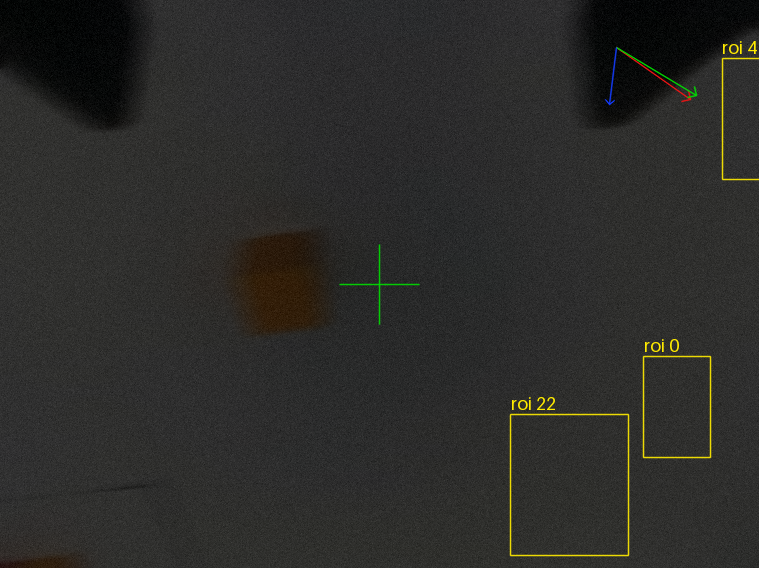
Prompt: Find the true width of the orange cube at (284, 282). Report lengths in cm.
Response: 4.6 cm

